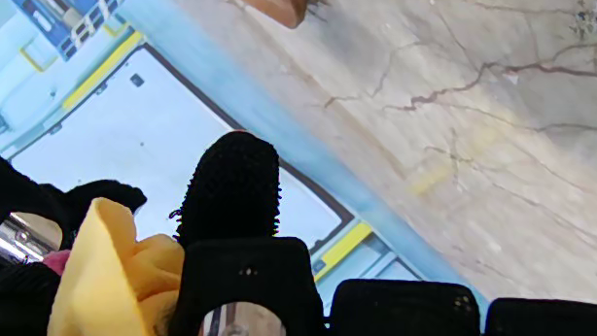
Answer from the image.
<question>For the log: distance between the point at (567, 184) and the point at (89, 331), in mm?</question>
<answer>219 millimeters</answer>
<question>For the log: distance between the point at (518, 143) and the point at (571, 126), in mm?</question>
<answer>43 millimeters</answer>
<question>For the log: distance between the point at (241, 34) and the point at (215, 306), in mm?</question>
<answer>555 millimeters</answer>
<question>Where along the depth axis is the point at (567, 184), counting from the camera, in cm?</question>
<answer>24.4 centimeters</answer>
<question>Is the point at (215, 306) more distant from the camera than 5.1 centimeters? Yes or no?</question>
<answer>yes</answer>
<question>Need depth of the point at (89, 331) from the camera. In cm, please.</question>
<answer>9.7 centimeters</answer>
